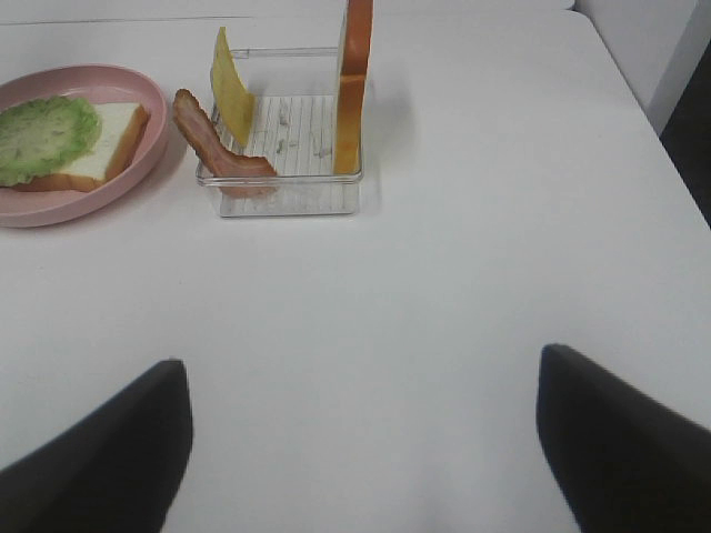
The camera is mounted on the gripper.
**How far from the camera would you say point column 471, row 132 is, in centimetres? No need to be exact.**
Estimated at 54 cm.

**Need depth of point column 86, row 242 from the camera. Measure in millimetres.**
Its depth is about 460 mm.

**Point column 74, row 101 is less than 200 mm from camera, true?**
No

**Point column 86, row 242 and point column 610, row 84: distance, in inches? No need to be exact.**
I'd say 21 in.

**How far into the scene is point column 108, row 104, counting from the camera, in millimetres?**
Approximately 539 mm.

